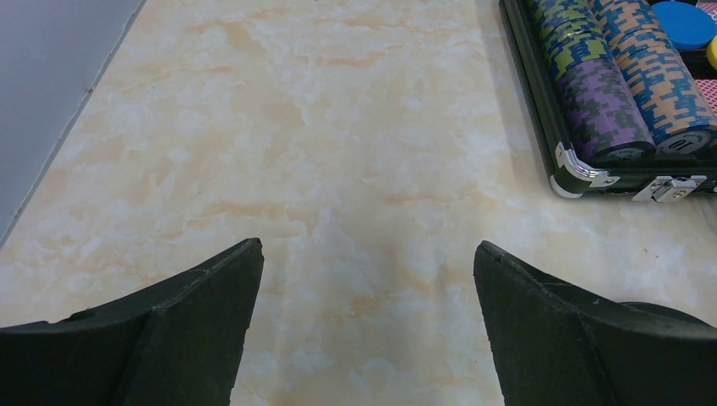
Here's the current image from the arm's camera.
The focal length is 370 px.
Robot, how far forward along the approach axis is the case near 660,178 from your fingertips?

0.060m

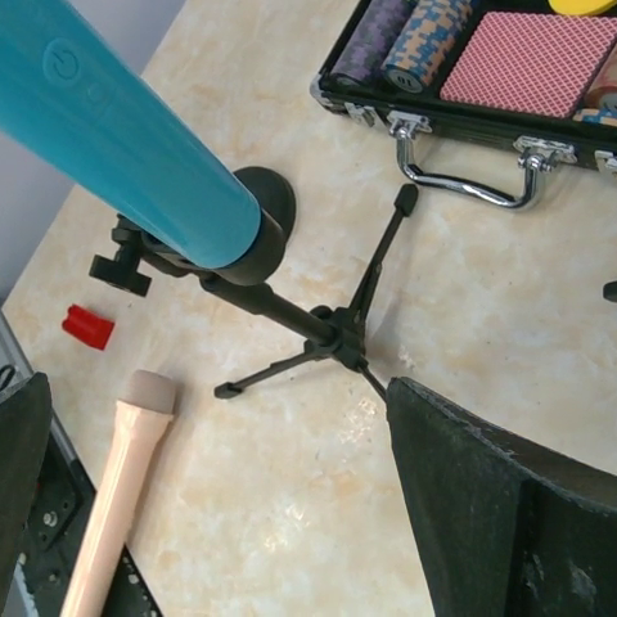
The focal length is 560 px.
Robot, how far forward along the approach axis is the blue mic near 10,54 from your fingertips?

0.033m

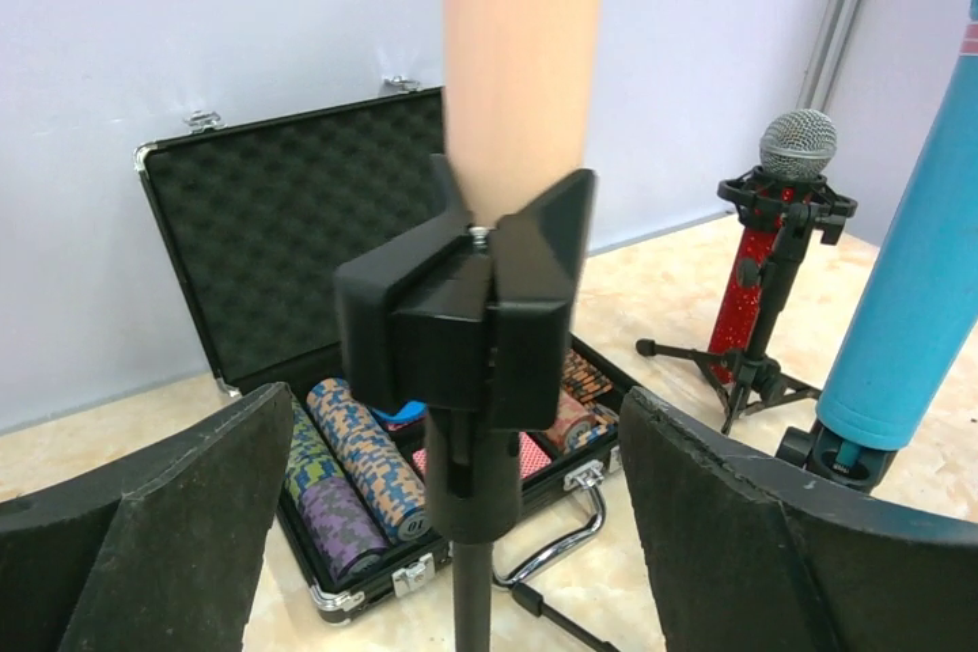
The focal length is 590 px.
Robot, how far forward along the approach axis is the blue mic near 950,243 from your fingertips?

0.053m

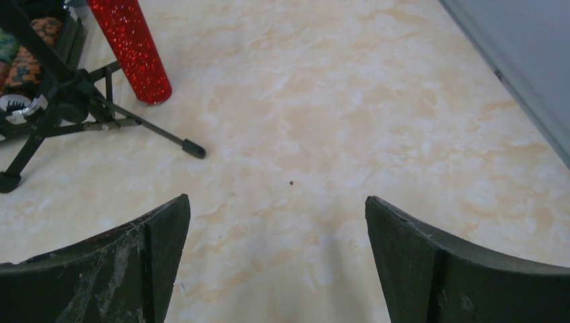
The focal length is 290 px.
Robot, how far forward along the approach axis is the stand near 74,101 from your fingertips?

0.120m

